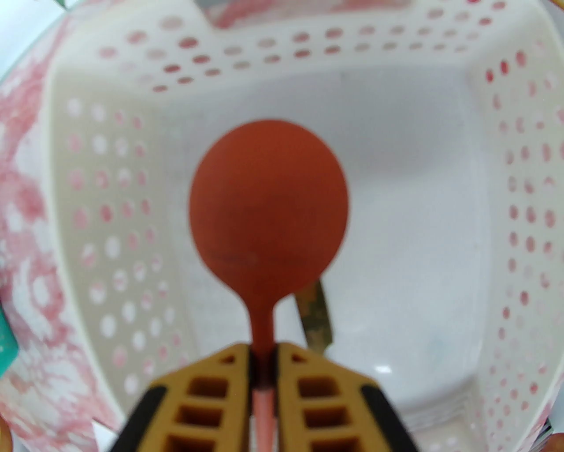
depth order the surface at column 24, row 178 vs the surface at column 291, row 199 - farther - the surface at column 24, row 178
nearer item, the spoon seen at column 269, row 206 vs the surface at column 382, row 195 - the spoon seen at column 269, row 206
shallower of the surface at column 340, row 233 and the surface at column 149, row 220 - the surface at column 340, row 233
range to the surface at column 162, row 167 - 15.5 cm
